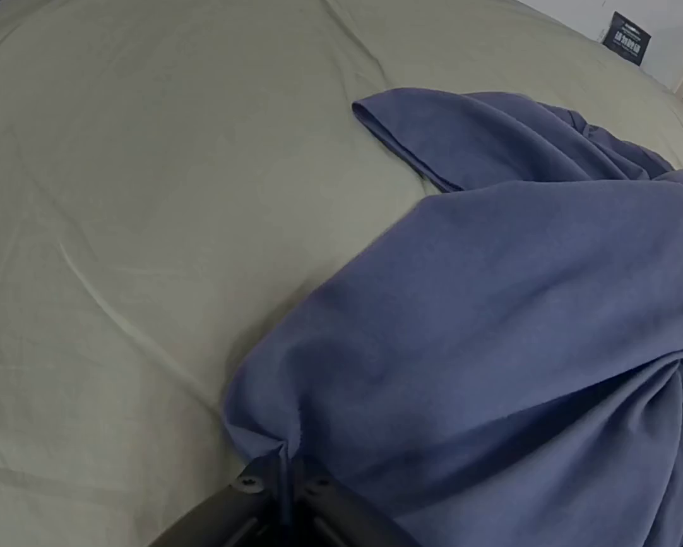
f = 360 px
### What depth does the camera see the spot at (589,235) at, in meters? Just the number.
0.166

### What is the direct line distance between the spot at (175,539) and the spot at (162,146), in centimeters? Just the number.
18.5

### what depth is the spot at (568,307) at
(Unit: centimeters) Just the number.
15.1

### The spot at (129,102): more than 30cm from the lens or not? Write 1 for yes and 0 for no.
0

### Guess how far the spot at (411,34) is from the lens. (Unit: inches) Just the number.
12.1

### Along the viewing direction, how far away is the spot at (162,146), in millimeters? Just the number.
173

